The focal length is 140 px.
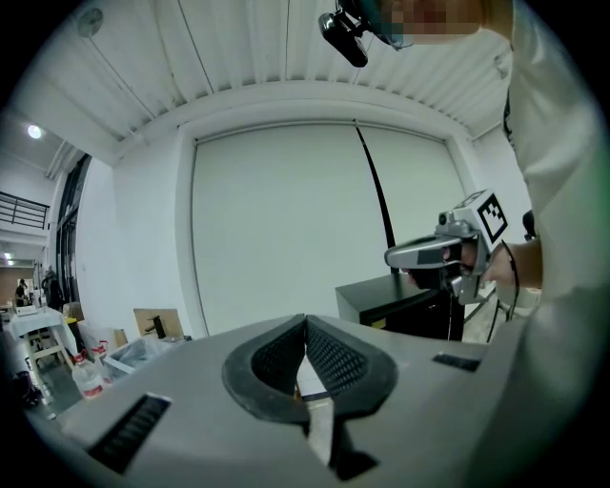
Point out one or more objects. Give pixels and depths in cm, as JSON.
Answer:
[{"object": "fridge", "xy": [395, 308], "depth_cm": 39.3}]

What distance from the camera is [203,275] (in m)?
1.06

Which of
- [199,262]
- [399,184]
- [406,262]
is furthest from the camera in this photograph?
[399,184]

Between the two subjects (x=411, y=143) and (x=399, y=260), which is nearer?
(x=399, y=260)

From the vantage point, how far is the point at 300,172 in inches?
49.16

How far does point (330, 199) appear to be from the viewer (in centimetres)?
125.5

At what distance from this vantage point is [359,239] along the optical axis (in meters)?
1.25

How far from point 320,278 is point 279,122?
1644 millimetres

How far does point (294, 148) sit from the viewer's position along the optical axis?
1269 mm

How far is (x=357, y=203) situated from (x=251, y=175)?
3.349ft

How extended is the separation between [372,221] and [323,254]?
570mm

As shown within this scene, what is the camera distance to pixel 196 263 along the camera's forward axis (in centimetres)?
106.5

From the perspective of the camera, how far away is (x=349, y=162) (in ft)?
4.33

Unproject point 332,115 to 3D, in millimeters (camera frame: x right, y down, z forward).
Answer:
(291, -1423, 1270)

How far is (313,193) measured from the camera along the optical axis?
48.88 inches

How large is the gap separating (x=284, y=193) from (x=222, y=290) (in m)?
0.98

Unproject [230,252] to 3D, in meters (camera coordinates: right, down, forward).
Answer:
(-0.627, 0.068, 1.112)

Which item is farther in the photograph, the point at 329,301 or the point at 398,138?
the point at 398,138
